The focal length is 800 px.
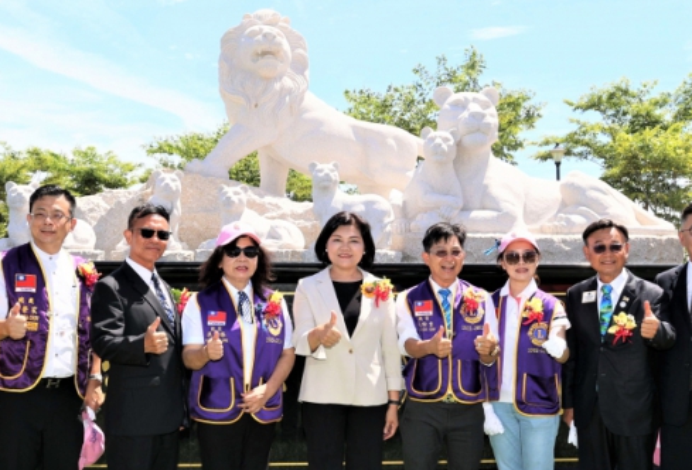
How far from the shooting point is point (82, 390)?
3.39 meters

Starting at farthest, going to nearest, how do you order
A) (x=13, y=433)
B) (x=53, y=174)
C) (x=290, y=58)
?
(x=53, y=174) → (x=290, y=58) → (x=13, y=433)

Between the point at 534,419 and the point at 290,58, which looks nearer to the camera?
the point at 534,419

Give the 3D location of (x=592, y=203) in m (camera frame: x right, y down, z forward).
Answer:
(2.00, -0.25, 6.56)

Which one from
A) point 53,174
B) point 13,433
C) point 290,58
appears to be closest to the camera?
point 13,433

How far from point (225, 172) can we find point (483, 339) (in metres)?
4.07

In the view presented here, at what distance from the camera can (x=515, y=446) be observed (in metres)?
3.77

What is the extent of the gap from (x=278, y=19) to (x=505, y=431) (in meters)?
4.65

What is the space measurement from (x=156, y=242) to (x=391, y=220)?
9.54 ft

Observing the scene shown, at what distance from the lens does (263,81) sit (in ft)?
23.1

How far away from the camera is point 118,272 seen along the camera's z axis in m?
3.43

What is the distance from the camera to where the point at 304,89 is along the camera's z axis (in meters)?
7.22

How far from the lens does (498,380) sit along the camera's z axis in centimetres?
379

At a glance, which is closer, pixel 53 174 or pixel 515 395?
pixel 515 395

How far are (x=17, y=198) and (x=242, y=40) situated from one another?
2.35 meters

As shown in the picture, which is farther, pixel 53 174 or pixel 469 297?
pixel 53 174

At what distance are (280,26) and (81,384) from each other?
461 centimetres

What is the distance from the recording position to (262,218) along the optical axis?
20.3 feet

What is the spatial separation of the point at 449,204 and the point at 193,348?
3.16 metres

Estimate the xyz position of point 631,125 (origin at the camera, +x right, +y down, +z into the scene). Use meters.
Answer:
(8.38, -3.19, 23.85)

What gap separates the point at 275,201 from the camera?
6859 mm

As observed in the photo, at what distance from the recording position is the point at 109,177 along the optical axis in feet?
70.1

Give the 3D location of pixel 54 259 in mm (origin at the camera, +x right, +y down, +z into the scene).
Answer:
(-1267, 108, 3436)
